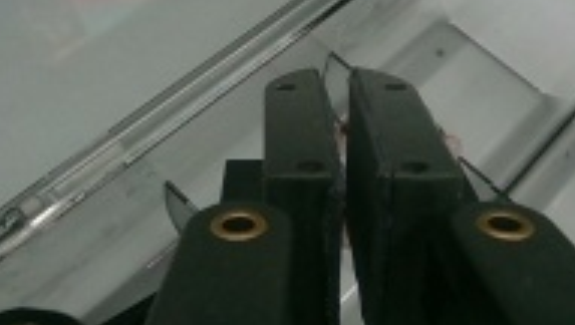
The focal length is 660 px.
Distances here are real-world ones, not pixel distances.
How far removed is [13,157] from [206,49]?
6.6 cm

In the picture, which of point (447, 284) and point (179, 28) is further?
point (179, 28)

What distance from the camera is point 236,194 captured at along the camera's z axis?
9.4cm

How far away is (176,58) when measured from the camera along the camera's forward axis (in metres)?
0.20

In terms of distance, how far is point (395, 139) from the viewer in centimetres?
9.1

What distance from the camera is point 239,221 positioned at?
0.08m

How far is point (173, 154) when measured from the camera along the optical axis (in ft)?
0.50

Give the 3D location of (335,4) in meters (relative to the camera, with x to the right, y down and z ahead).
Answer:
(0.012, -0.041, 0.168)

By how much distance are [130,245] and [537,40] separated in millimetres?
137

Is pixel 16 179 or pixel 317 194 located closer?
pixel 317 194

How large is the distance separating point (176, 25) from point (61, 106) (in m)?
0.05

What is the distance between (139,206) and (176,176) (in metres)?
0.01

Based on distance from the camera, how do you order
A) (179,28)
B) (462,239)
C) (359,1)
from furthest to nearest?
(179,28) → (359,1) → (462,239)

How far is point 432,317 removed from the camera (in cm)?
8.6

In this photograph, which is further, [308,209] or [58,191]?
[58,191]

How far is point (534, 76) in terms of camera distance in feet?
0.70

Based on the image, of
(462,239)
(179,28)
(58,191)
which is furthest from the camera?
(179,28)

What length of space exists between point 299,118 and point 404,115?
0.62 inches

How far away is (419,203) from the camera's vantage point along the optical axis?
3.30 inches

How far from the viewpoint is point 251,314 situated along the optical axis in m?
0.06

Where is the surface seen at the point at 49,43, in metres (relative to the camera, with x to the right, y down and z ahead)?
(-0.073, -0.037, 0.201)

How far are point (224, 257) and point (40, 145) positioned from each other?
12.8 centimetres

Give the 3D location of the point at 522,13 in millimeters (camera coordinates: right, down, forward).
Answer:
(73, -46, 201)
